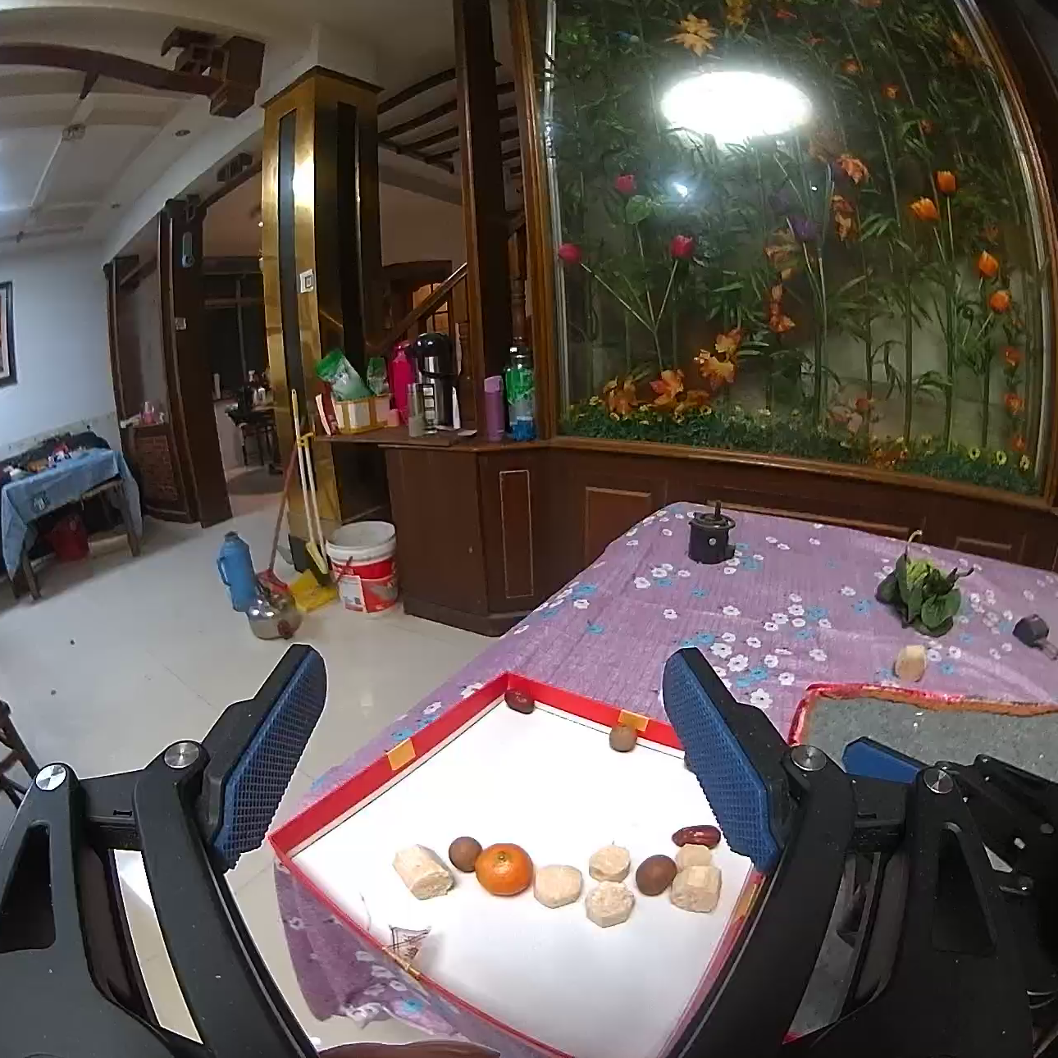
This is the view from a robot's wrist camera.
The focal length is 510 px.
Please state which is smaller in reality, the orange @ (x=502, y=867) or the white bucket @ (x=361, y=549).
(1) the white bucket
(2) the orange
-> 2
With respect to the purple cloth @ (x=789, y=615), is the white bucket @ (x=361, y=549) on the right or the left as seen in the photo?
(1) right
(2) left
-> 2
To bring the purple cloth @ (x=789, y=615) to the orange @ (x=502, y=867), should the robot move it toward the left or the right side of the image?
(1) left
(2) right
-> 1
The purple cloth @ (x=789, y=615) stays put while the orange @ (x=502, y=867) is moved to it. Is that move closer to the camera or farther from the camera?
(1) closer
(2) farther
-> 2
Moving the orange @ (x=502, y=867) toward the purple cloth @ (x=789, y=615): up or down, as seen in the picture?
(1) up
(2) down
-> 1
The orange @ (x=502, y=867) doesn't move. Which direction in the frame, up or down, does the white bucket @ (x=361, y=549) have to travel to reach it?
(1) up
(2) down
-> 2
